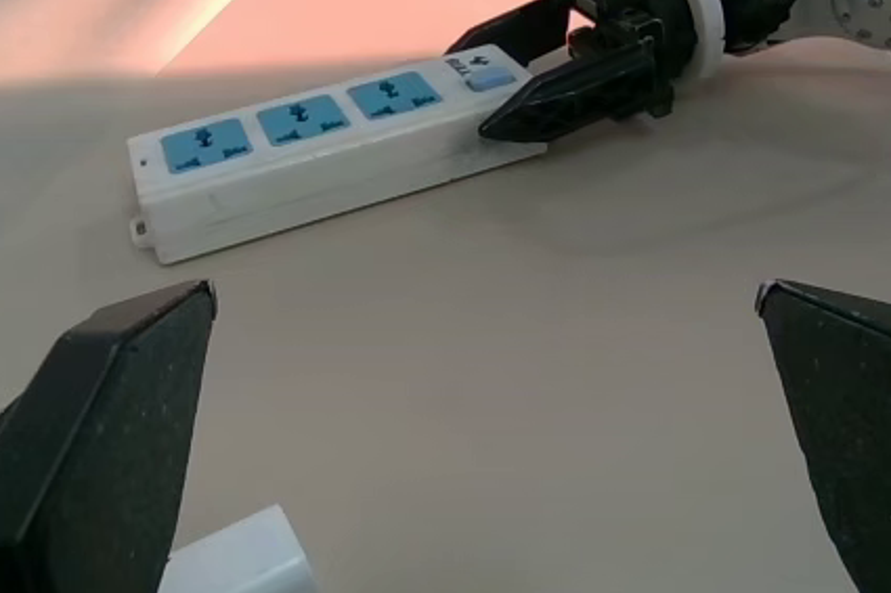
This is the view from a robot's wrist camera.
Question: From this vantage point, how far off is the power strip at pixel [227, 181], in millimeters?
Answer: Approximately 344 mm.

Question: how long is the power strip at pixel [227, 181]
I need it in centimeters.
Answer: around 15.7 cm

